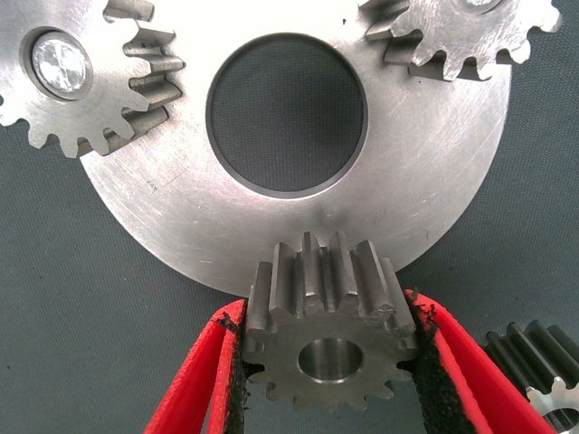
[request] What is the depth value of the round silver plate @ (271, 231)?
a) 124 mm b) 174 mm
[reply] a) 124 mm
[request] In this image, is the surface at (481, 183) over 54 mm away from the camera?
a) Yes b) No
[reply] a) Yes
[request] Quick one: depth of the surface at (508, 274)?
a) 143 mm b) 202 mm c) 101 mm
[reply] a) 143 mm
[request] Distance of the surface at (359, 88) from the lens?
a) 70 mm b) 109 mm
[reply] b) 109 mm
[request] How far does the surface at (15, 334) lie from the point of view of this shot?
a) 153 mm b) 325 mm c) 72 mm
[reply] a) 153 mm
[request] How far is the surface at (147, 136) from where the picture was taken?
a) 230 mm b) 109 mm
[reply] b) 109 mm
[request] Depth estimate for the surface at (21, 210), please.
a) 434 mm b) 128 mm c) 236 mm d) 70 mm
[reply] b) 128 mm
